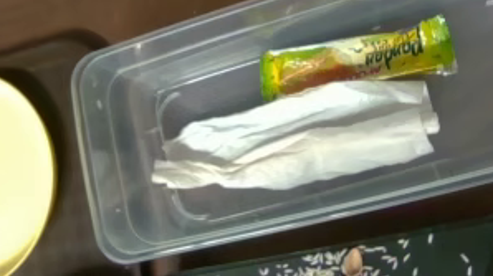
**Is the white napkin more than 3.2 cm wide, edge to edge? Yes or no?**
Yes.

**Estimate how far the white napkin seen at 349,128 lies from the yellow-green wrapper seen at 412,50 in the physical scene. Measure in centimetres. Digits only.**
6.9

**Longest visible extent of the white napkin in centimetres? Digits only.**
19.5

